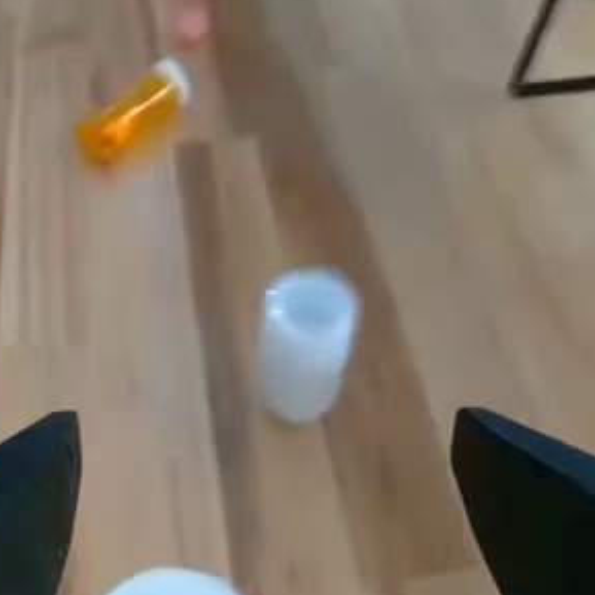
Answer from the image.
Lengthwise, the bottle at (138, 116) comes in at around 6.7cm.
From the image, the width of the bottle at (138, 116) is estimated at 2.6cm.
